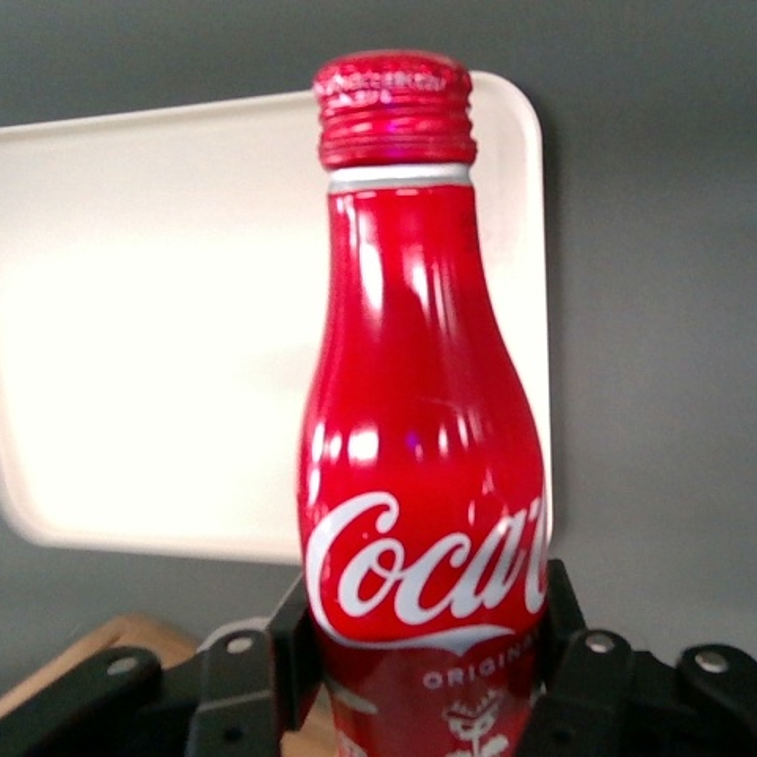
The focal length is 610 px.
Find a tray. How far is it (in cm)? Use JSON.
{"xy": [142, 251], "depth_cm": 36.0}
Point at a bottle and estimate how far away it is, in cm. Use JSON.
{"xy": [423, 513], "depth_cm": 10.0}
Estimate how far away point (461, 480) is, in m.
0.101
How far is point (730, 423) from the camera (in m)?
0.314
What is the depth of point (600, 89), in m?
0.294
